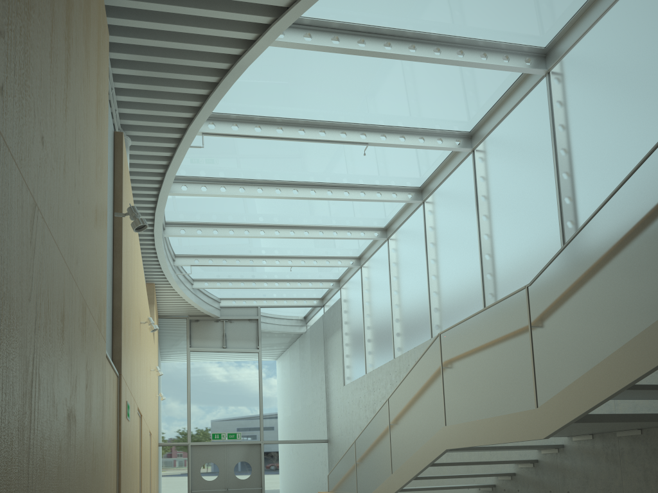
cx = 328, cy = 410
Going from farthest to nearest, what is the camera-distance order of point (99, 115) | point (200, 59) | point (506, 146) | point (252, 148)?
point (252, 148) → point (506, 146) → point (200, 59) → point (99, 115)

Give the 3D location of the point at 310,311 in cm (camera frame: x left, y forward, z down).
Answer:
(56, 1621, -293)

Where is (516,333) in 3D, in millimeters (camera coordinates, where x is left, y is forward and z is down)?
(-1568, 4555, -637)

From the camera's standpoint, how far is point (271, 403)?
1556 centimetres

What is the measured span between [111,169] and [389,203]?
6.84 m

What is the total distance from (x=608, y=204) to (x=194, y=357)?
12.8 meters

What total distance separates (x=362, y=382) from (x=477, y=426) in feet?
25.9

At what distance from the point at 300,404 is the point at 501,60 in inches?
417

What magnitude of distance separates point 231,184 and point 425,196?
134 inches

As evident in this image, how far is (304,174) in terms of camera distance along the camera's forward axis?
29.0 feet

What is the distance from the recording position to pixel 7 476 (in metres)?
1.35

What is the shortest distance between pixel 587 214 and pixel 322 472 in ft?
36.0

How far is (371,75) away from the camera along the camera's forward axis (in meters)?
6.61

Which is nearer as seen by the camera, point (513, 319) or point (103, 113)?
point (103, 113)

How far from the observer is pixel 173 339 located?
49.3 feet

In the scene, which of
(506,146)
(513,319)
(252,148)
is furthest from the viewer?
(252,148)

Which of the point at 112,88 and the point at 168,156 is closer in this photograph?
the point at 112,88

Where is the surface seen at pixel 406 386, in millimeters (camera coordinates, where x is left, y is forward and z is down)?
(-954, 6724, -283)

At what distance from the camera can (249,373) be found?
15.5m

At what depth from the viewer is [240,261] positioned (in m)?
12.3

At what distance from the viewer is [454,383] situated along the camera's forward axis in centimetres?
557

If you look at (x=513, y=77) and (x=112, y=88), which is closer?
(x=112, y=88)

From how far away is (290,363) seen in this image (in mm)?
15856
